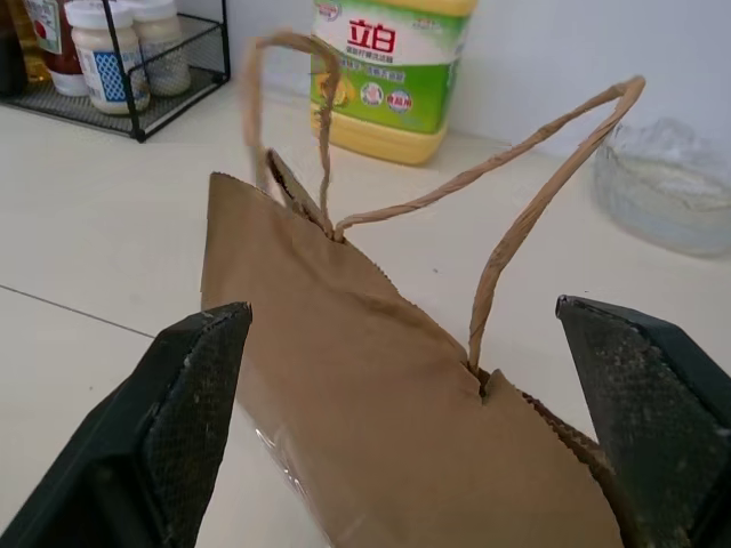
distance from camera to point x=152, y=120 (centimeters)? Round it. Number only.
47

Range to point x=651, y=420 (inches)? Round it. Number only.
3

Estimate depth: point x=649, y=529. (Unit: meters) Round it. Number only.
0.07

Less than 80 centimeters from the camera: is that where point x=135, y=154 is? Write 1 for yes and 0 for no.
1

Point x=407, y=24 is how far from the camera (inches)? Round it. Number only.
15

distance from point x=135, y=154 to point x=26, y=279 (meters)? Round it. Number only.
0.17

